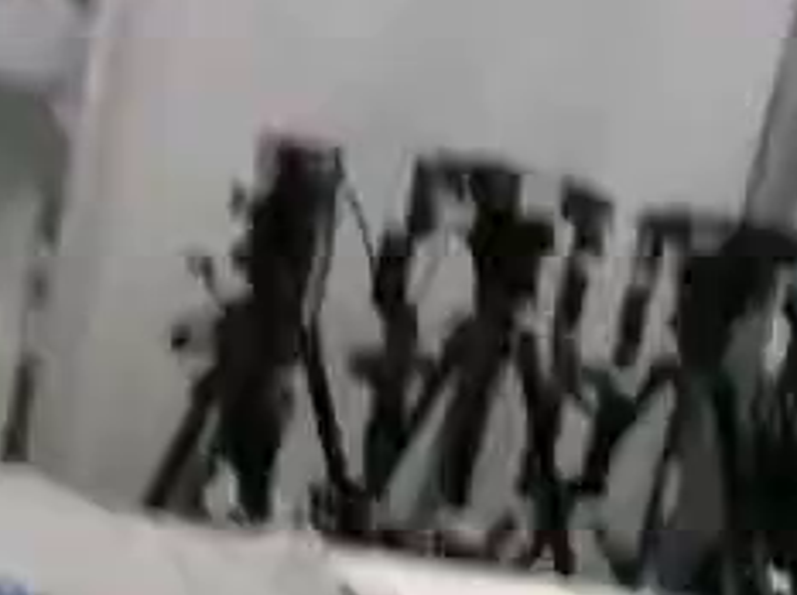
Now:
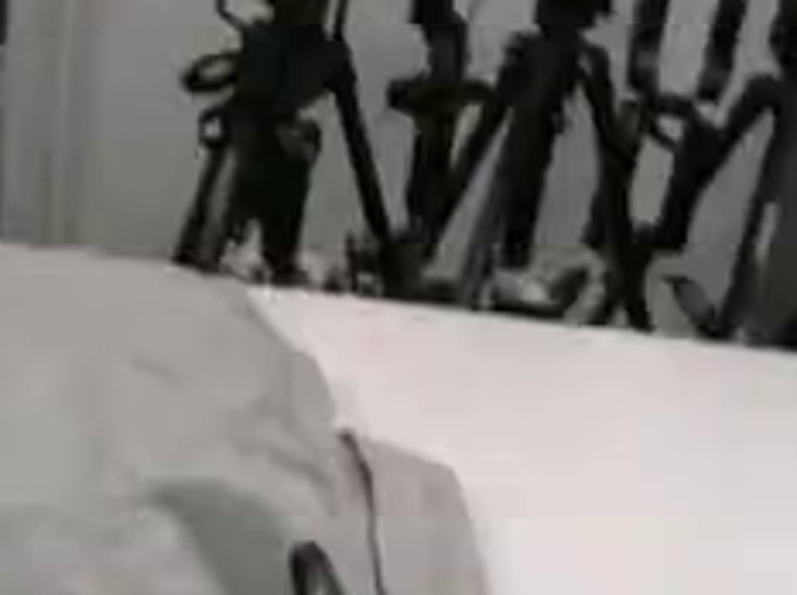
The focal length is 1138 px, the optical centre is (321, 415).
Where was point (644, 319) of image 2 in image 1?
[568, 562]
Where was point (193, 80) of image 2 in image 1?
[177, 339]
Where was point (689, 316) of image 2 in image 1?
[608, 560]
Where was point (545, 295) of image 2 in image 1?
[480, 537]
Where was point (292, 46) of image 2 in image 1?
[271, 320]
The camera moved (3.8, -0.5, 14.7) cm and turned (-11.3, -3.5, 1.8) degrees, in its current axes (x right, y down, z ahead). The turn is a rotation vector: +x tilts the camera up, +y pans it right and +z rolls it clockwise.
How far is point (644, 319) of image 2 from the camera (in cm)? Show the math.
In image 1: (568, 562)
Lens distortion: small
Without the rotation = (568, 562) rotated by (11.3, 3.5, -1.8) degrees = (642, 328)
Parallax in y = 328 - 319 = 9 px, too small to triangulate
Estimated depth ≈ 123.3 cm
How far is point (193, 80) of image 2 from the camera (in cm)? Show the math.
In image 1: (177, 339)
Lens distortion: small
Without the rotation = (177, 339) rotated by (11.3, 3.5, -1.8) degrees = (238, 112)
Parallax in x = 238 - 193 = 45 px
Pixels from centre = 238 - 321 = -83 px
Depth = (focal length * move right - pixels from centre * move ahead) / parallax = (1138 * 3.8 - (-83) * 14.7) / 45 = (4324.4 - (-1220.1)) / 45 = 5544.5 / 45 = 123.2 cm
